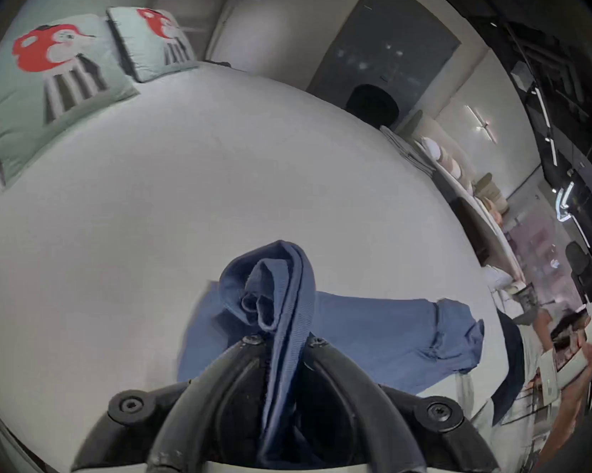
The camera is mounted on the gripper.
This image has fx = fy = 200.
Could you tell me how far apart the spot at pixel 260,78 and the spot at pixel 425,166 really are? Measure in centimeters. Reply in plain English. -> Approximately 104.1 centimeters.
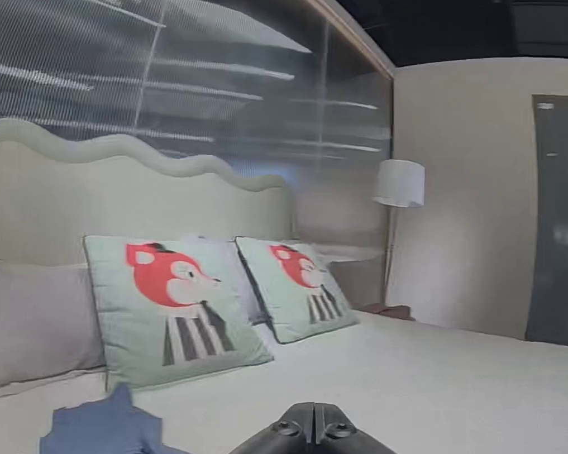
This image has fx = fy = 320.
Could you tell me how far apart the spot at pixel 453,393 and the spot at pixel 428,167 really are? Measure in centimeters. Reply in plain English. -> Approximately 256.4 centimeters.
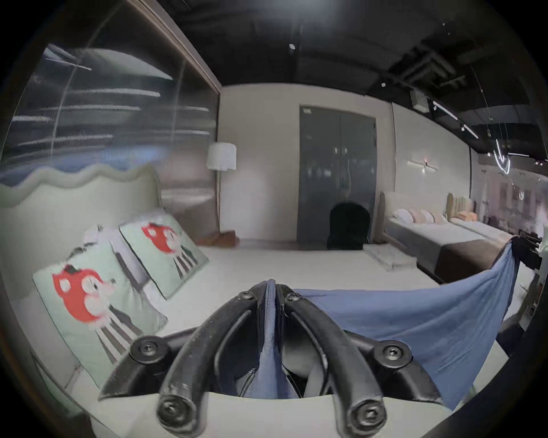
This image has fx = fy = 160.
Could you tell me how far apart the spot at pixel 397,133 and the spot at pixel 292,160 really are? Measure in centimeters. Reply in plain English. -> Approximately 219.9 centimeters.
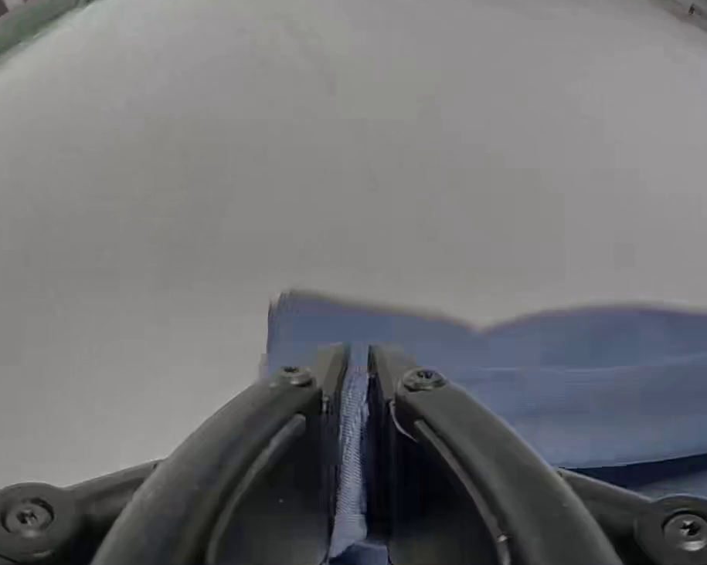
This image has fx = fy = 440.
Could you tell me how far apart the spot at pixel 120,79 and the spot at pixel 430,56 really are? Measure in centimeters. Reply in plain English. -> Approximately 30.9 centimeters.
